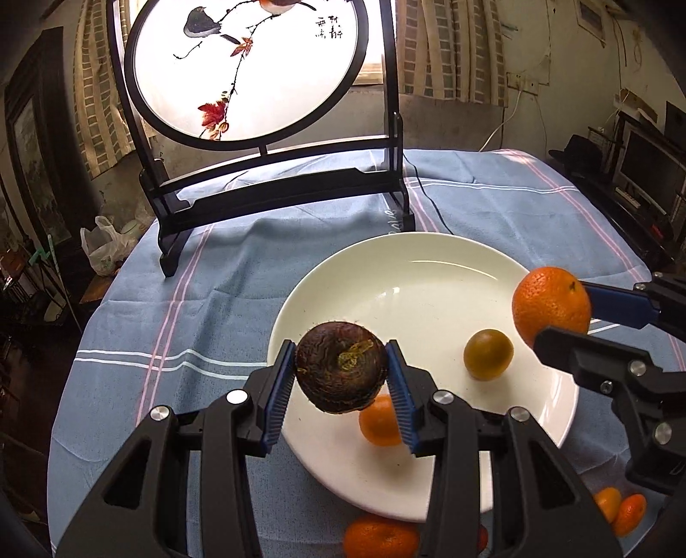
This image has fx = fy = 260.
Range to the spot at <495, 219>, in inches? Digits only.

13

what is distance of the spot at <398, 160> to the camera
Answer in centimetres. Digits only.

31

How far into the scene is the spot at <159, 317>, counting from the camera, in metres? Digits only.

0.26

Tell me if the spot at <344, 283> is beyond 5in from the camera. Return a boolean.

True

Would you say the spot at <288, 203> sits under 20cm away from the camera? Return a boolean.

False

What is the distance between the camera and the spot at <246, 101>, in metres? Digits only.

0.25

